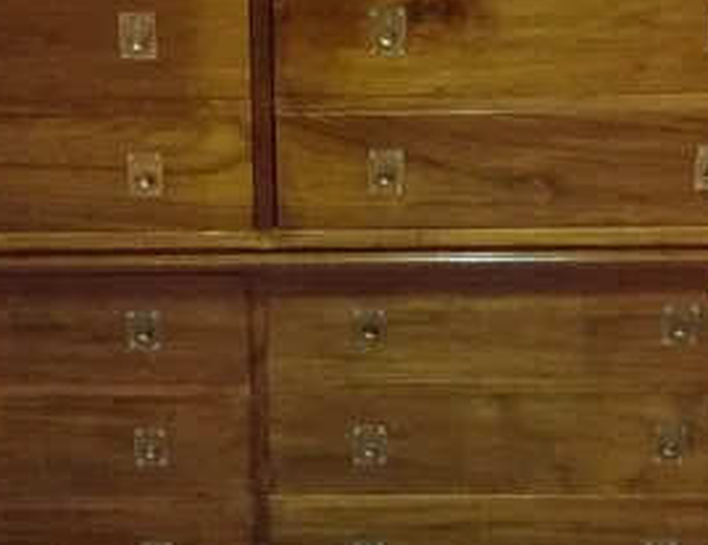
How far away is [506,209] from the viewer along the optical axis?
176 cm

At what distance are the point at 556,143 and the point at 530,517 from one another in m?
0.52

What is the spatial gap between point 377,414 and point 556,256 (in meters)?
0.31

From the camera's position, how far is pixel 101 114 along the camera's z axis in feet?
5.51

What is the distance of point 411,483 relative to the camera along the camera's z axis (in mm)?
1934

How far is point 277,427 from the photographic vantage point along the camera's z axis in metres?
1.89

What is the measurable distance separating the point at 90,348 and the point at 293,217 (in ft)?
1.03

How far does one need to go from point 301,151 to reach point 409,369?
328 millimetres

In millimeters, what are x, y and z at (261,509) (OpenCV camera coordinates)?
(-119, 302, 1942)

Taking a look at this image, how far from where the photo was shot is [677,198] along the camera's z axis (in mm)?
1756

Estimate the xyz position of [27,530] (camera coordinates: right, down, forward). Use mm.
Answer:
(-424, 334, 1946)

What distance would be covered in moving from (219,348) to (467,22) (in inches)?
20.0

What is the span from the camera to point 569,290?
72.1 inches

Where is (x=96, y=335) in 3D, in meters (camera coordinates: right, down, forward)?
(-0.32, 0.08, 1.83)

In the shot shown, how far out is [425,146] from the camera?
1.72 metres

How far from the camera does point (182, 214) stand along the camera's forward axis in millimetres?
1741

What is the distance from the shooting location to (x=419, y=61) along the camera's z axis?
1.67 m

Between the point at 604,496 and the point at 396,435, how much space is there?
11.0 inches
